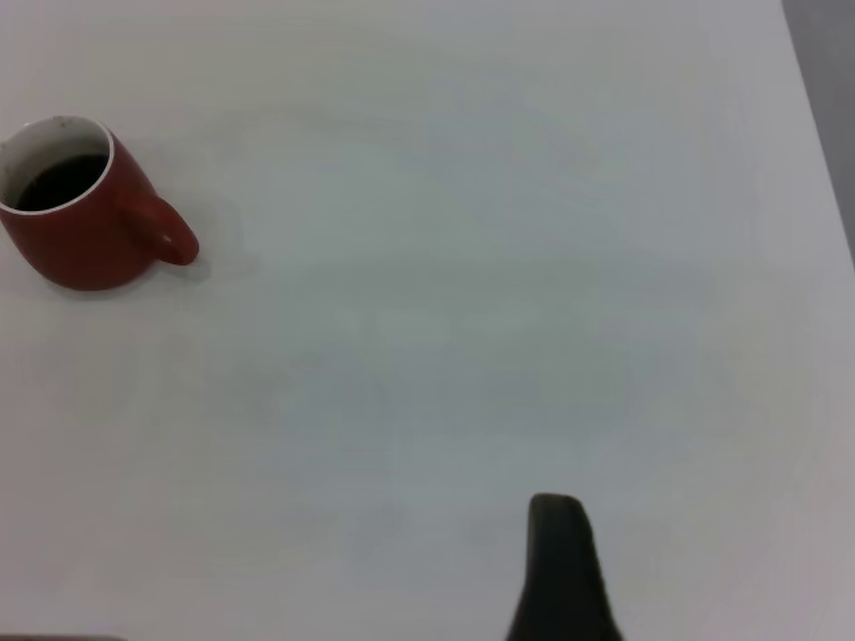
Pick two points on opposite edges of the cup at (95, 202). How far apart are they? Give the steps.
Actual size ≈ 9.6 cm
Edges: (27, 258), (139, 167)
Apparent size = √((139 - 27)² + (258 - 167)²) = 144 px
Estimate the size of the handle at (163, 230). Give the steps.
Actual size ≈ 6.1 cm
Edges: (132, 196), (192, 262)
Apparent size = √((192 - 132)² + (262 - 196)²) = 89 px
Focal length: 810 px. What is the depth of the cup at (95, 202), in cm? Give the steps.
Distance from the camera = focal length · actual size / apparent size = 810 · 9.6 / 144 = 54.0 cm
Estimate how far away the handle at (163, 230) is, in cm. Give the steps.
Distance from the camera = focal length · actual size / apparent size = 810 · 6.1 / 89 = 55.5 cm
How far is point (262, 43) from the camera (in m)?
0.68
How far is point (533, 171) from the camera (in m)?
0.61
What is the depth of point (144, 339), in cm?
54.8
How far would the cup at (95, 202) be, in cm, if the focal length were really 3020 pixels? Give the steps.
Distance from the camera = focal length · actual size / apparent size = 3020 · 9.6 / 144 = 201.3 cm
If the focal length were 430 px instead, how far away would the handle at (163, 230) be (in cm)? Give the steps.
Distance from the camera = focal length · actual size / apparent size = 430 · 6.1 / 89 = 29.5 cm
